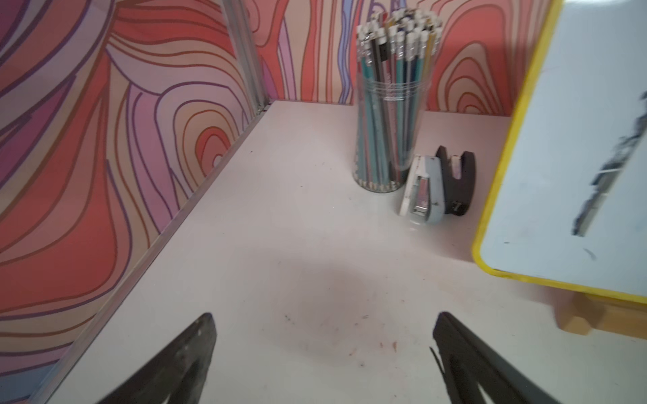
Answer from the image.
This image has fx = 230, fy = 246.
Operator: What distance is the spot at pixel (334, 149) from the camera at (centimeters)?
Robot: 39.4 cm
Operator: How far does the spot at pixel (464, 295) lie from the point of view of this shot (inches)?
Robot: 9.1 in
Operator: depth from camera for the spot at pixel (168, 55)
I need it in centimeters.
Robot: 33.7 cm
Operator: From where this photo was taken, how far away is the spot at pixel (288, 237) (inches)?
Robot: 11.5 in
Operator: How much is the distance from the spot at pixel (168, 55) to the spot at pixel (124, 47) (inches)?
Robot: 2.5 in
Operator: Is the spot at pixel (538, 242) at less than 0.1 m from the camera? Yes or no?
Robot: No
